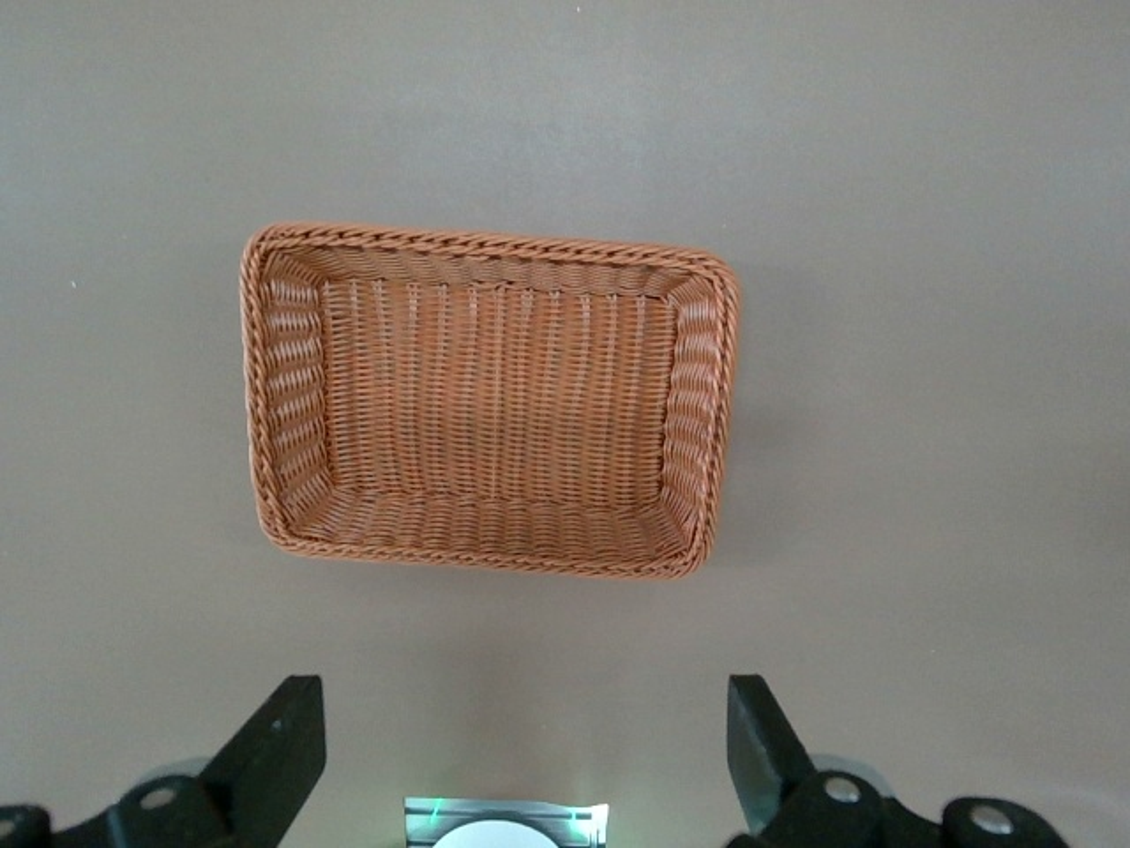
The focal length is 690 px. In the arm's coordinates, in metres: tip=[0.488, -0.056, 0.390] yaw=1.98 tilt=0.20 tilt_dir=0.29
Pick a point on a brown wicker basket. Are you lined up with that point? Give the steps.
Brown wicker basket: at (472, 398)
Where the gripper would land: (567, 370)
Error right in the picture ~ -0.077 m
Error up in the picture ~ -0.021 m
Picture right, in the arm's axes = (cos(yaw), sin(yaw)) = (cos(1.98), sin(1.98)) = (-0.398, 0.917)
Picture up, in the arm's axes = (-sin(yaw), cos(yaw)) = (-0.917, -0.398)
Move = error right * picture right + error up * picture up = -0.077 * (-0.398, 0.917) + (-0.021) * (-0.917, -0.398) = (0.050, -0.062) m
Target = tip + move = (0.488, -0.056) + (0.050, -0.062) = (0.538, -0.118) m
Length of the move = sqrt(0.050**2 + (-0.062)**2) = 0.080 m
Lined up (within 0.02 m)? 0.080 >= 0.02, so no
